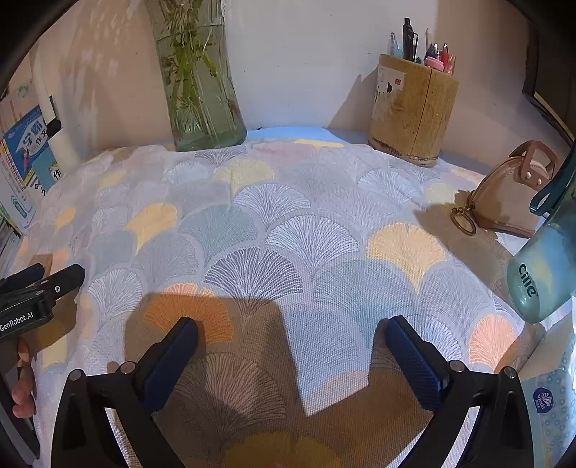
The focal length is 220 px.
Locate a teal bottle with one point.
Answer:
(540, 273)

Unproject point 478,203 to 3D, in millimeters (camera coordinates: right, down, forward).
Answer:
(169, -47, 143)

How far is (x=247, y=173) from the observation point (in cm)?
18.7

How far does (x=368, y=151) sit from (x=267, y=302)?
0.189 m

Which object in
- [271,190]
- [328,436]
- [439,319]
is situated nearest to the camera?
[328,436]

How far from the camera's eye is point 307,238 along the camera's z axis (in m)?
0.140

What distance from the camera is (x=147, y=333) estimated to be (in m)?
0.102

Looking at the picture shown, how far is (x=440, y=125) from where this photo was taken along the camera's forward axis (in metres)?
0.161

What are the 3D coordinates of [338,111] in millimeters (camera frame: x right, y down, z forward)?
(65, -192, 247)

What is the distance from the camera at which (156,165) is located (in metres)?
0.214

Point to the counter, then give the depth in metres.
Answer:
[288, 131], 0.261 metres

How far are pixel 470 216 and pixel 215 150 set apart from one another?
271 millimetres

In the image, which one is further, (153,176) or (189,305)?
(153,176)

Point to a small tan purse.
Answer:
(508, 201)

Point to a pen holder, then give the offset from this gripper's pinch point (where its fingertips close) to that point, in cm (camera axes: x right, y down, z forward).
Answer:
(413, 107), offset (11.9, -18.0, 2.7)

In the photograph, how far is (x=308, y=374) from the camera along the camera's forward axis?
92 millimetres

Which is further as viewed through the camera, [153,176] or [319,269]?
[153,176]

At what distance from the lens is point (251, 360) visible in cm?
9.6

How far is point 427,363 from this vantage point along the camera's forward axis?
6.5 cm

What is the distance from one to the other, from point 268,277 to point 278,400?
66 millimetres

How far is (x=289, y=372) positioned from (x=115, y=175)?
30.3cm
